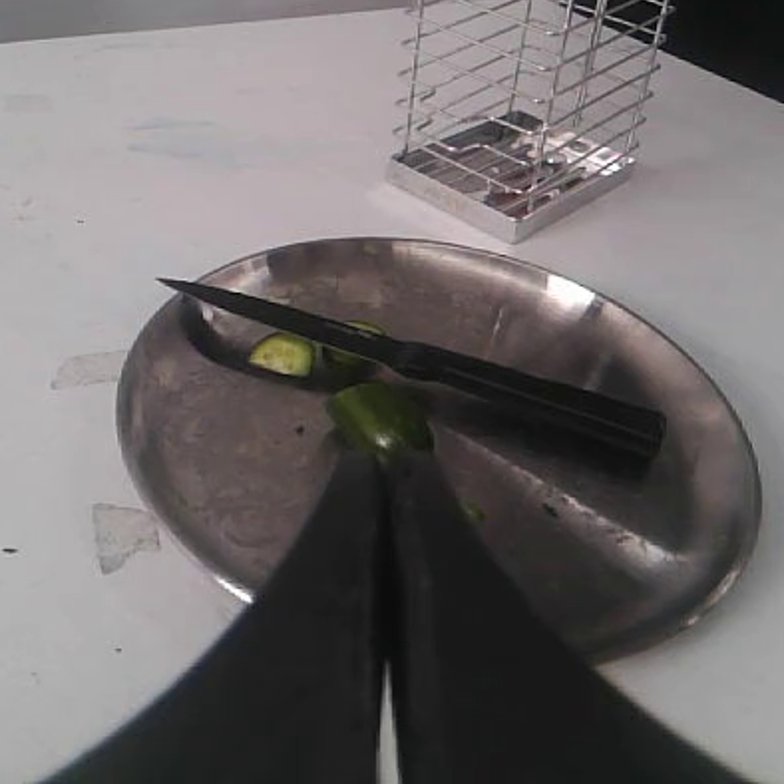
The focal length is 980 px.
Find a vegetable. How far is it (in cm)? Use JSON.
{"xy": [285, 355], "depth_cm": 42.8}
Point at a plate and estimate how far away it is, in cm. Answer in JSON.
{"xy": [621, 560], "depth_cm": 34.5}
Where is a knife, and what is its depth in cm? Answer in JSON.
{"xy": [621, 426], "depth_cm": 39.9}
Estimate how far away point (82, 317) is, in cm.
44.0
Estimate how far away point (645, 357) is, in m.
0.447
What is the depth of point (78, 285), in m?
0.462
